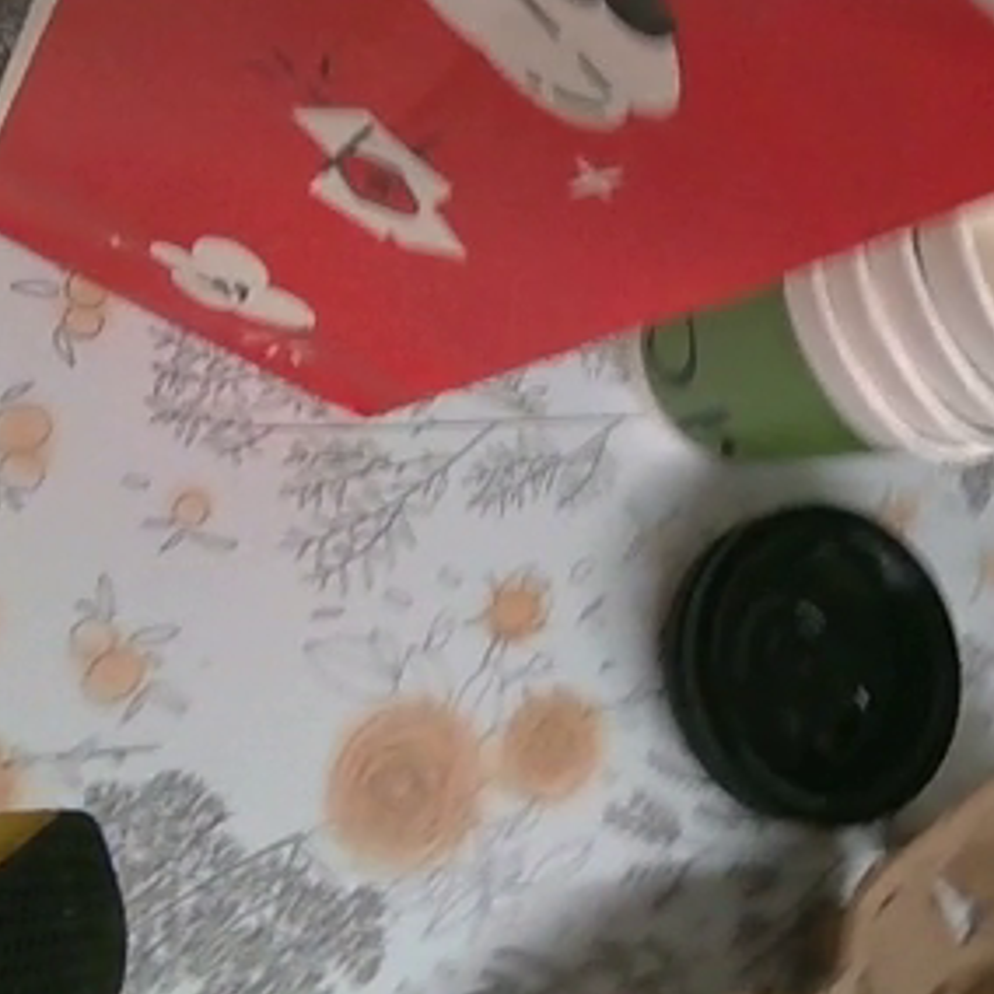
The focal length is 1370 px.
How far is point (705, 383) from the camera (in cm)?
36.6
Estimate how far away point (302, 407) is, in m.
0.353
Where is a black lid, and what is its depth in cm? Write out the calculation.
Position in the image: (810, 631)
Edge pixels: (762, 519), (863, 821)
Size in pixels = √((863 - 762)² + (821 - 519)²) = 318 px
Physical size ≈ 8.8 cm
Depth = focal length · physical size / size in pixels = 1370 · 8.8 / 318 = 37.9 cm
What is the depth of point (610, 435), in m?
0.399
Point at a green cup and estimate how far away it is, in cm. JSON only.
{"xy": [733, 383], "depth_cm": 35.5}
